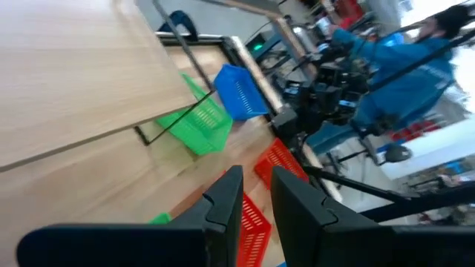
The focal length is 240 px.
Laterally, the green basket at 211,122 lies away from the gripper tips by 7 cm to the left.
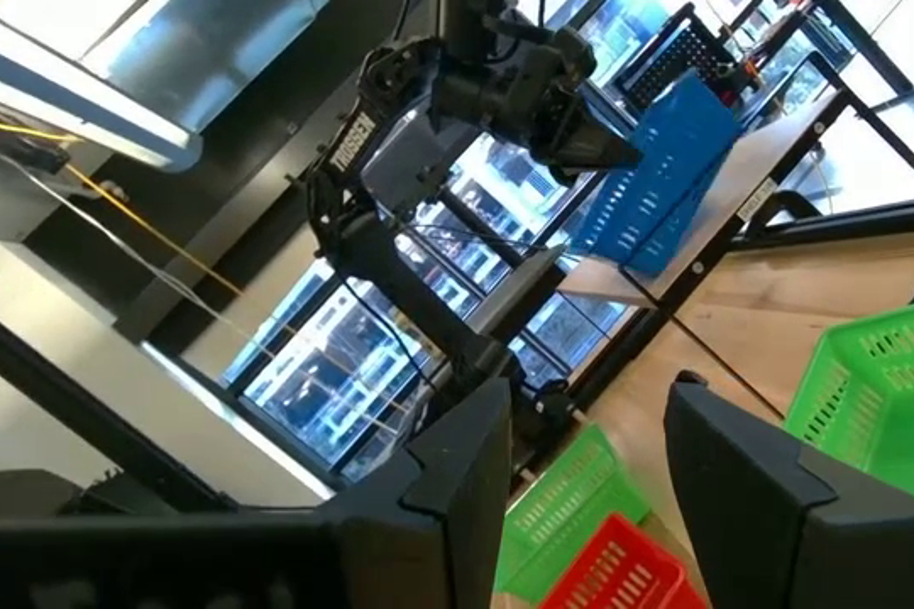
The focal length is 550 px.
Laterally, the red basket at 625,576 lies away from the gripper tips by 5 cm to the right.
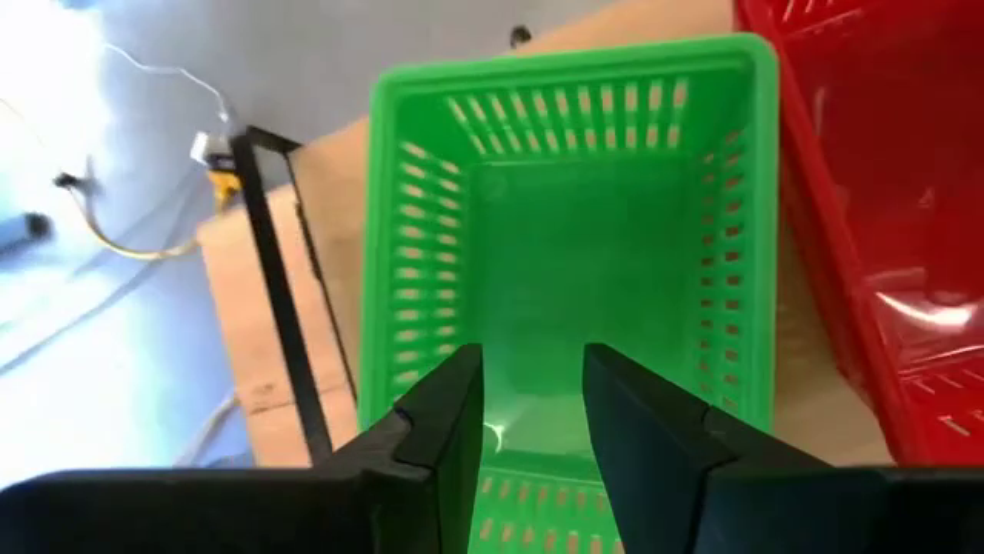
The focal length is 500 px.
Laterally, the red basket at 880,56 lies away from the gripper tips by 13 cm to the right.
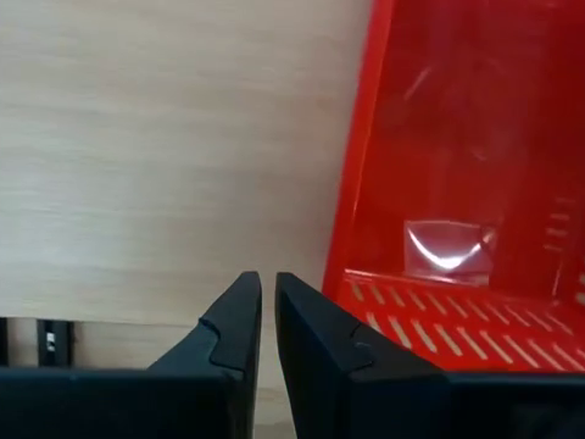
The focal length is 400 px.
Laterally, the red basket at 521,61 lies away from the gripper tips by 10 cm to the right.
